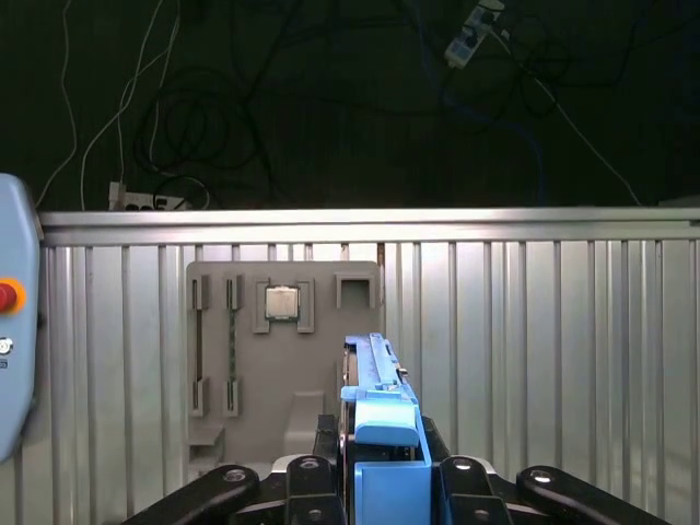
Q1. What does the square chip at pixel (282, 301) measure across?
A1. approximately 3.3 centimetres

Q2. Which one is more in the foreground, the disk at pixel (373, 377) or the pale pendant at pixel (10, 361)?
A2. the disk

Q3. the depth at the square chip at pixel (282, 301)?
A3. approximately 45.6 centimetres

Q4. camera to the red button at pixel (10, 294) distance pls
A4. approximately 42.0 centimetres

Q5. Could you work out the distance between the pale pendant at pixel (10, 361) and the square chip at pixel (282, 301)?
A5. approximately 27.8 centimetres

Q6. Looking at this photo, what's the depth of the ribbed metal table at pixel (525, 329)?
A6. approximately 48.6 centimetres

